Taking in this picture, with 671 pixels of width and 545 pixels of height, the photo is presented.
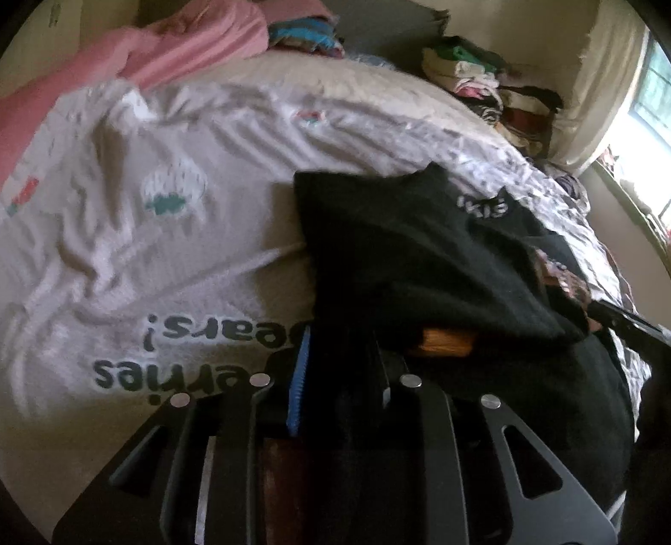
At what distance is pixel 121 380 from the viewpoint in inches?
3.69

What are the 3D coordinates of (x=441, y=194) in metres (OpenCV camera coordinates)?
(0.109, -0.079, 0.245)

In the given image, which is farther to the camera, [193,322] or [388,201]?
[388,201]

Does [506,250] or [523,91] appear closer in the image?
[506,250]

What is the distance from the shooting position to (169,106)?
0.30m

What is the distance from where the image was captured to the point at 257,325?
0.14m

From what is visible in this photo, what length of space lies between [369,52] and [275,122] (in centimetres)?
159.1

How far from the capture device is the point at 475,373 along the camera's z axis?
14.0 cm

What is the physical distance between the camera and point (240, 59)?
690mm

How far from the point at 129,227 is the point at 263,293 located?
0.12 meters

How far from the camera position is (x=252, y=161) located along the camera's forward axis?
0.751 ft

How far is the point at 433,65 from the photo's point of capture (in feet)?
3.95

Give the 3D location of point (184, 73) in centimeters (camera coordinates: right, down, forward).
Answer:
(-40.4, -53.1, 46.3)

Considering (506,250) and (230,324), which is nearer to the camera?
(230,324)

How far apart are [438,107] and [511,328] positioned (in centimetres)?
90.6

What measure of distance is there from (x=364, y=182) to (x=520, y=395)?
20.6 centimetres

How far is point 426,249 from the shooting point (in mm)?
162

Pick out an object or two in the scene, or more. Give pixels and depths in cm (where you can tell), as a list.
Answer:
- black shirt (420,260): 15.6 cm
- window (651,94)
